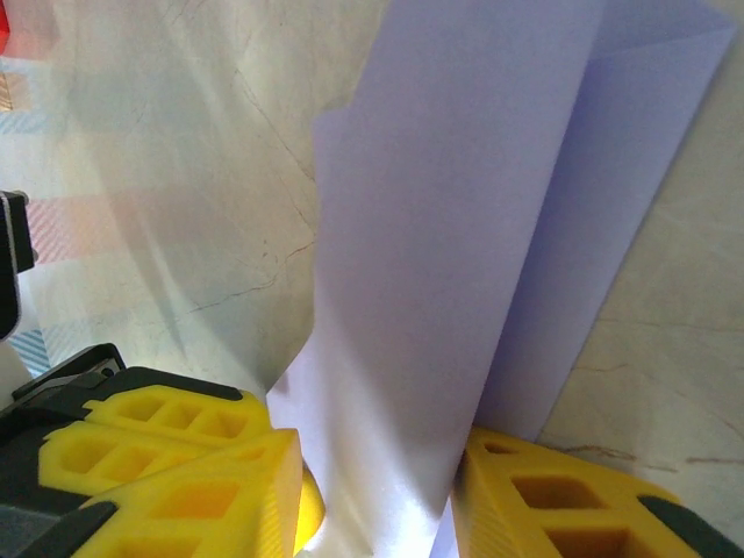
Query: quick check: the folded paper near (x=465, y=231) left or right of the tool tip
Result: Right
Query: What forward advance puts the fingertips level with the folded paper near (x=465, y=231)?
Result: 0.7 centimetres
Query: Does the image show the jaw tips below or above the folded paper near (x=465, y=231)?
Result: Below
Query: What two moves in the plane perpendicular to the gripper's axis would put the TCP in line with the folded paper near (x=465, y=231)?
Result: 1.5 centimetres to the right, 4.5 centimetres up
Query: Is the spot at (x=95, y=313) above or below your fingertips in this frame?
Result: Above
